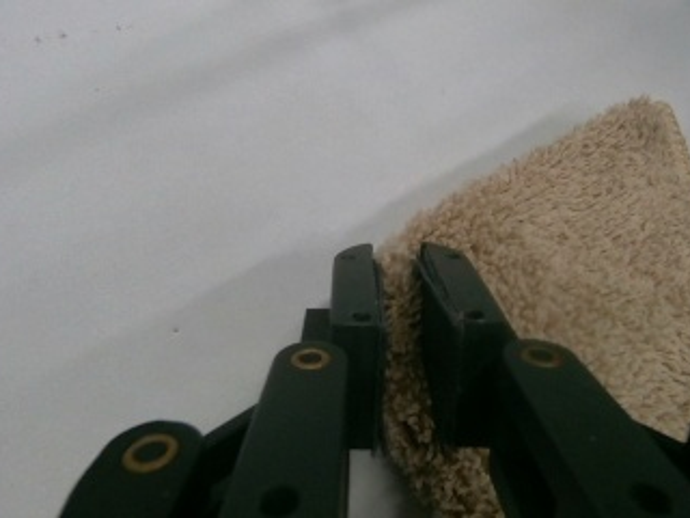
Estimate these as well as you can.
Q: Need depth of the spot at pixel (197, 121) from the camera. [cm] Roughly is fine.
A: 13 cm
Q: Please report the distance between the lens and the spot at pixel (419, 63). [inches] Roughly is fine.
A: 6 in
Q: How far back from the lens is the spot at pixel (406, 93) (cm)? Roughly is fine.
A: 15 cm
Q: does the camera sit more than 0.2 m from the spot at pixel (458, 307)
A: nope
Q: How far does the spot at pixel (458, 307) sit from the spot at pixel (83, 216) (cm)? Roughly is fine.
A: 9 cm
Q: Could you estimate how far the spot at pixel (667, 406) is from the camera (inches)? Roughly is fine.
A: 4 in
